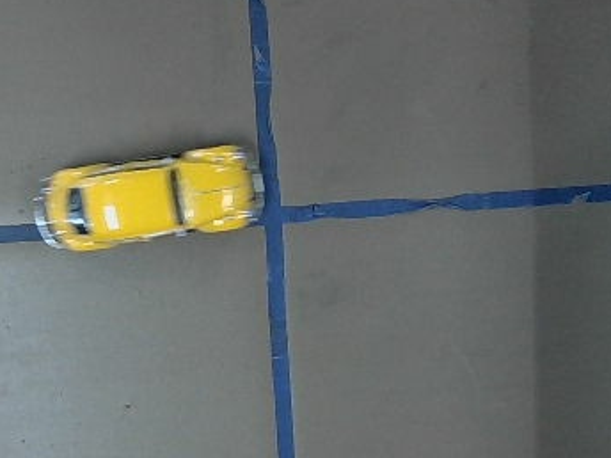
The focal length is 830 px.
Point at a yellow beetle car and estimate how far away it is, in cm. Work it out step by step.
Position in the image: (95, 208)
Edge pixels: (34, 216), (261, 182)
Span in pixels = sqrt((261 - 34)^2 + (216 - 182)^2) = 230 px
Actual span: about 13.4 cm
Distance = focal length * actual span / span in pixels = 830 * 13.4 / 230 = 48.4 cm
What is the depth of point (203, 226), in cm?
46.5
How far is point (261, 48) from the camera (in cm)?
47.1
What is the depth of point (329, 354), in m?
0.495
